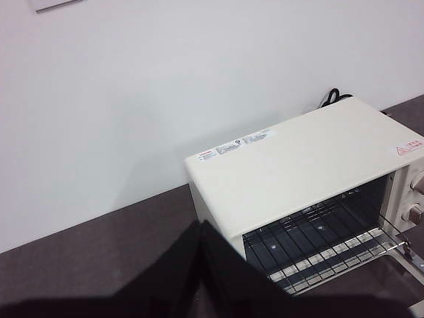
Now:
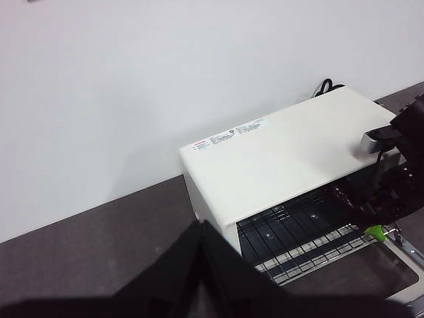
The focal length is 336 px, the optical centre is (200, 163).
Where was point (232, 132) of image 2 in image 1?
[238, 142]
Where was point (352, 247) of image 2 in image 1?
[360, 260]
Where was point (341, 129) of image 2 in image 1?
[349, 141]
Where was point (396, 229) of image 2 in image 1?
[405, 243]
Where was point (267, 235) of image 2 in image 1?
[273, 246]
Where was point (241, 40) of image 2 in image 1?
[248, 51]
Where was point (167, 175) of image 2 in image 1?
[172, 185]
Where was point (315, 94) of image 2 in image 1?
[322, 104]
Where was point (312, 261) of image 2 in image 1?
[319, 274]
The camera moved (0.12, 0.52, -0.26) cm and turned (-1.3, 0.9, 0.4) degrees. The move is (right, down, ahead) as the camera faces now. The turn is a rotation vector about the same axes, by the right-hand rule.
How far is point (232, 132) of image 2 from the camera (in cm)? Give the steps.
Same point in image 1: (238, 142)
Lens distortion: small
Without the rotation = (238, 142) rotated by (1.3, -0.9, -0.4) degrees = (233, 134)
Shift in y = 134 - 132 = 2 px, too small to triangulate
Estimated depth: about 62.0 cm
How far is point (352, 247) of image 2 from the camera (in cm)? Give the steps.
Same point in image 1: (360, 260)
Lens distortion: small
Without the rotation = (360, 260) rotated by (1.3, -0.9, -0.4) degrees = (353, 250)
Shift in y = 250 - 247 = 3 px, too small to triangulate
Estimated depth: about 59.7 cm
